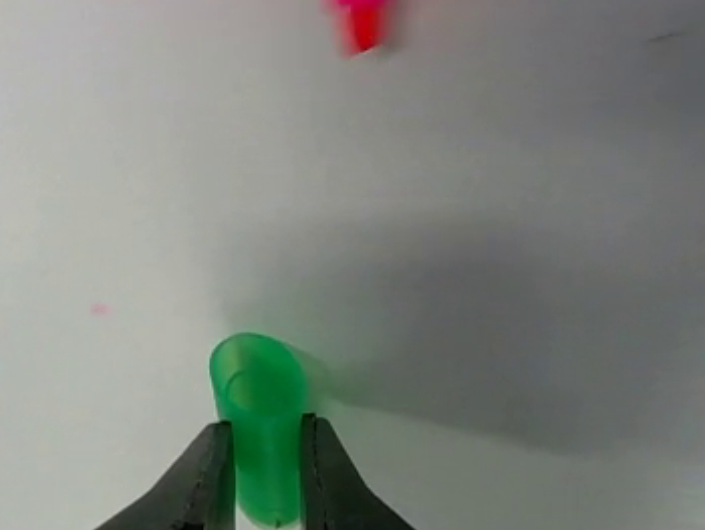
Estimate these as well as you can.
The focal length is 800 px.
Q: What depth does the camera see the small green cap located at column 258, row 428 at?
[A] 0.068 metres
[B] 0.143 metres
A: [B]
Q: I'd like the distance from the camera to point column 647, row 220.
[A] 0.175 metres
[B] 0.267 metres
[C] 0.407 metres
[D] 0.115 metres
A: [D]
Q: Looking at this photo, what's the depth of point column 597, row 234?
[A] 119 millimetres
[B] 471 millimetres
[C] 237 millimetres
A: [A]
